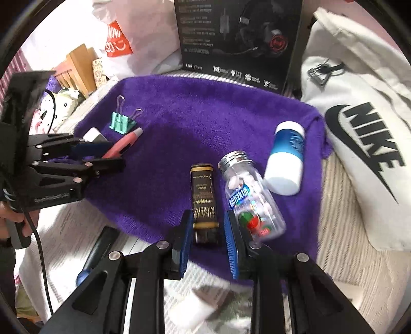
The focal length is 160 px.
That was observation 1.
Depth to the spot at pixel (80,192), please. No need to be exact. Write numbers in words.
ten centimetres

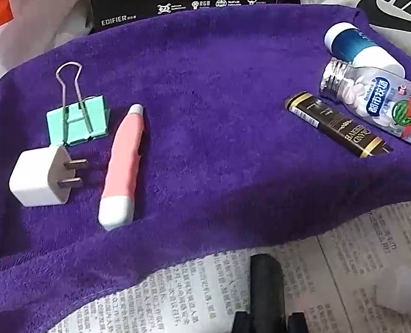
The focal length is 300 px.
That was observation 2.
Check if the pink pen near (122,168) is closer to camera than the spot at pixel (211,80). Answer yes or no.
yes

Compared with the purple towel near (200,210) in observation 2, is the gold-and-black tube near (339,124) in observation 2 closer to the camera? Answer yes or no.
no

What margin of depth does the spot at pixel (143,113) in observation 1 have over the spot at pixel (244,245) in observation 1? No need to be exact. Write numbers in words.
fourteen centimetres

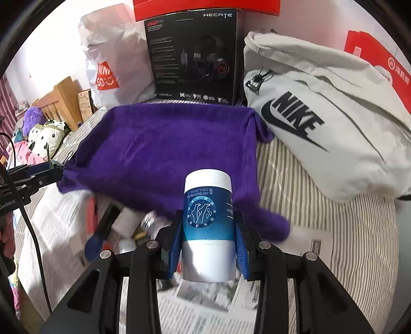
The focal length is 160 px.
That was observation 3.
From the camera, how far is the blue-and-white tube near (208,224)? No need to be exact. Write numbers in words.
nine centimetres

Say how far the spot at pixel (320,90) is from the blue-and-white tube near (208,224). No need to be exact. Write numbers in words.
twenty-three centimetres

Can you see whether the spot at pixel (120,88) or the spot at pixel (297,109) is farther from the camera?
the spot at pixel (120,88)

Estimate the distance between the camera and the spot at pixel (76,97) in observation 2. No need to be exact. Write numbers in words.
twenty-two centimetres

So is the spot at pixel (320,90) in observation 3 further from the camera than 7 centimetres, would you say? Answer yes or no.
yes

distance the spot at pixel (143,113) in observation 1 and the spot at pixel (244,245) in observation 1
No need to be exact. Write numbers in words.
twenty-two centimetres

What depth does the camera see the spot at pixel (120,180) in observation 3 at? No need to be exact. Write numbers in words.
twenty-two centimetres

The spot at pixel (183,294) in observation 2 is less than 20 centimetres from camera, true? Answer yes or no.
yes

